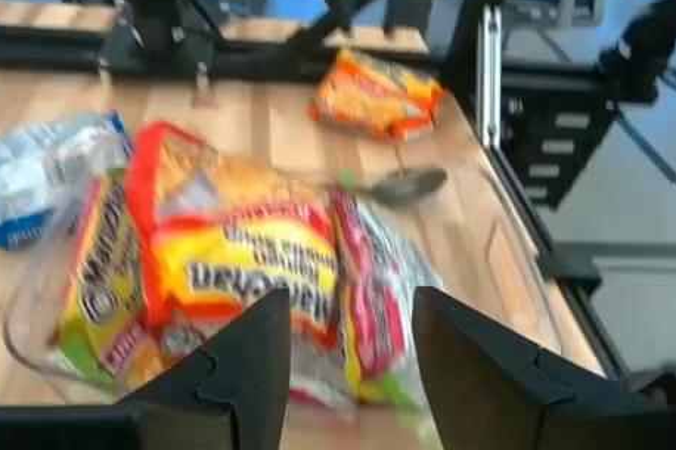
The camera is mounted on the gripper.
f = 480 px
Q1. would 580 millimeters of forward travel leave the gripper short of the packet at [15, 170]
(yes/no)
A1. no

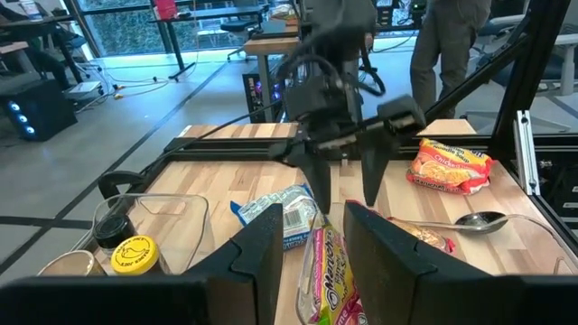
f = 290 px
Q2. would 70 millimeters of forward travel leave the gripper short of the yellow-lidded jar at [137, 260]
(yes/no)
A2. yes

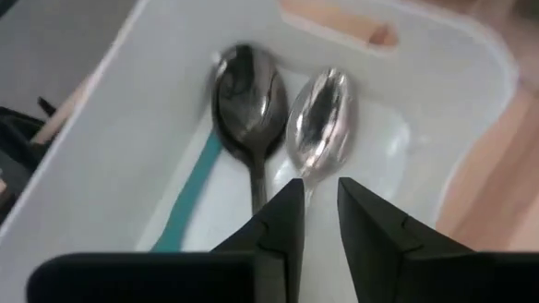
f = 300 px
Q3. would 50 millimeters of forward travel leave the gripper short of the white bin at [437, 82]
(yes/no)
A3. no

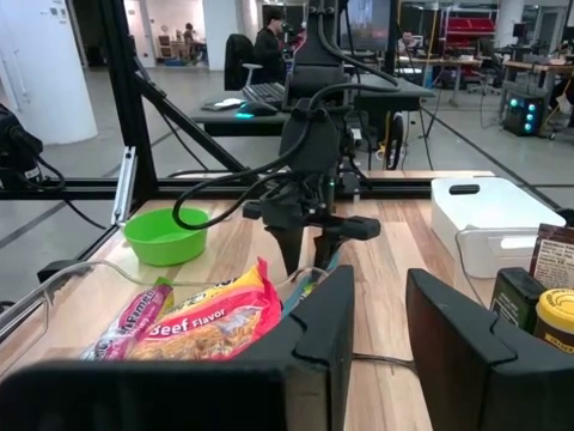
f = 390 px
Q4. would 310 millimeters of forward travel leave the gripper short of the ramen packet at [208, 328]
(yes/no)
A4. no

